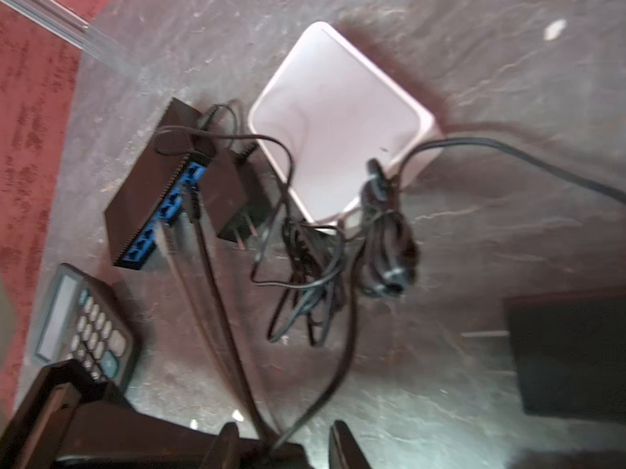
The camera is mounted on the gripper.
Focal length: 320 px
direction to move the black power adapter at pixel (228,198) to reach the calculator at pixel (82,320), left or right: left
Sideways direction for the plug at pixel (193,205) to reach alignment with the gripper, in image terms: right.
If the robot picked up the black switch at pixel (145,188), it would carry it to the white box at pixel (342,115) by moving it to the right in the frame.
Toward the plug at pixel (193,205), the calculator at pixel (82,320) must move in the image in this vertical direction: up.
